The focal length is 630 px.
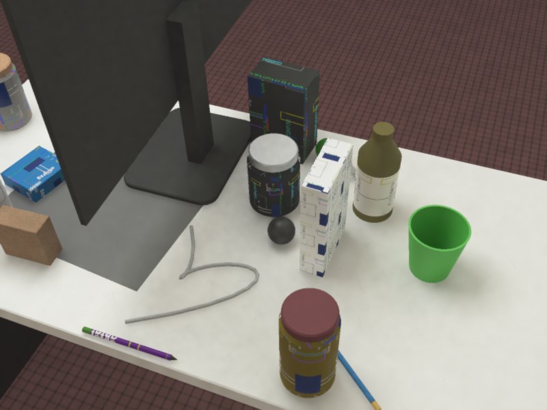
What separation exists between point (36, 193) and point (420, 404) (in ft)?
2.21

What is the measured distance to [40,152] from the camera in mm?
1081

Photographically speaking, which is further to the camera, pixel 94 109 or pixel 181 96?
pixel 181 96

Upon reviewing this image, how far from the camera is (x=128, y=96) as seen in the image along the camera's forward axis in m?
0.84

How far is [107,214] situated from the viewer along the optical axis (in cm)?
101.5

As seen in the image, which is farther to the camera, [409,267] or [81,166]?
[409,267]

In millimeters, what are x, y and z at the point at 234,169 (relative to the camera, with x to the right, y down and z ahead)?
(-67, -61, 1079)

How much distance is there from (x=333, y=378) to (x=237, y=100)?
1866 millimetres

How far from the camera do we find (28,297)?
0.91 metres

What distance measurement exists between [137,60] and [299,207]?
34.7 centimetres

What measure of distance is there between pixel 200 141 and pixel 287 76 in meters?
0.18

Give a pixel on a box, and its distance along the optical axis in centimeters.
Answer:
[34, 174], 104.3 centimeters

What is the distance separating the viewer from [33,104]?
121.9cm

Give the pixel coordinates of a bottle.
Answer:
[377,175]

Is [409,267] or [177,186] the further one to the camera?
[177,186]

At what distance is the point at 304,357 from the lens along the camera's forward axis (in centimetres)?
71.6

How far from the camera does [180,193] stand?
3.382 ft

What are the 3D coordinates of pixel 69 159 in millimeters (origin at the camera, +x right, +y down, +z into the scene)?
(-240, -53, 743)

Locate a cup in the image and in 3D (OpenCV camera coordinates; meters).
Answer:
(437, 235), at (0.240, 0.045, 0.927)

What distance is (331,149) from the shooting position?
85.0 cm
